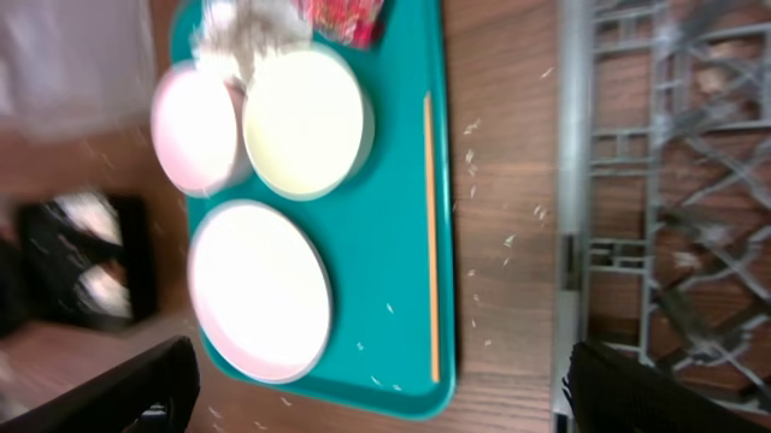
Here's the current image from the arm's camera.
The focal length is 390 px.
aligned with the teal tray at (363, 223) within 4 centimetres?
No.
Along the approach direction, how far is the teal tray past the fingertips? Round it. Write numbers in words.
Twenty-five centimetres.
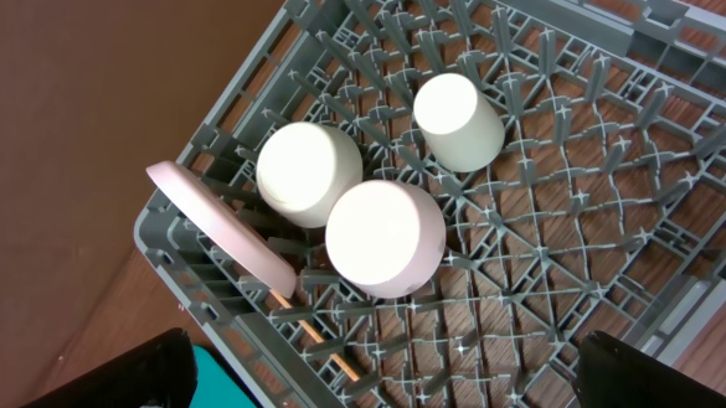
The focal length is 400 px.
Along the approach direction, how far is the grey rack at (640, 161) past the fingertips? Round it. Write numbers in words.
Twenty-nine centimetres.
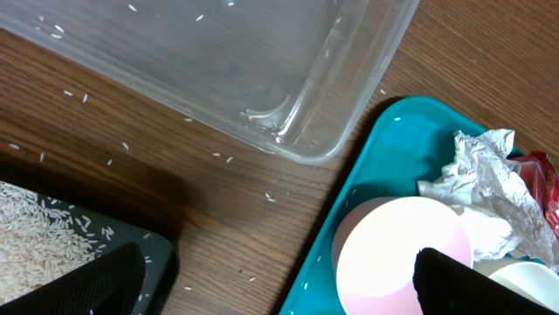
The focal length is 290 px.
Along the approach direction, how far is the teal tray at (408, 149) past the fingertips? Round it. Write numbers in words.
Seventeen centimetres.
